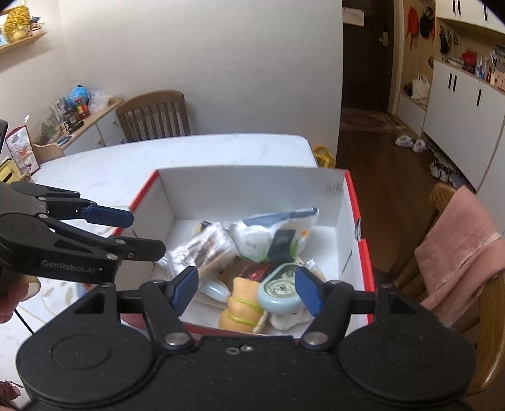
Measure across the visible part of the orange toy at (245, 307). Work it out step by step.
Actual span ≈ 3.9 cm
Endpoints: (227, 301), (263, 314)
Span in pixels = √((263 − 227)² + (314 − 301)²) = 38 px
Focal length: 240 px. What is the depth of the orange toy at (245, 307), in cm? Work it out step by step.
Depth = focal length × actual span ÷ span in pixels = 240 × 3.9 ÷ 38 = 24.6 cm
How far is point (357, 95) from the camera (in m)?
2.37
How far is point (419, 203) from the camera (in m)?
1.37
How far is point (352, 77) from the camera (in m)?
2.23
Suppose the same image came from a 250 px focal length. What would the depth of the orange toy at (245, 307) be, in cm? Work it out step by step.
Depth = focal length × actual span ÷ span in pixels = 250 × 3.9 ÷ 38 = 25.7 cm
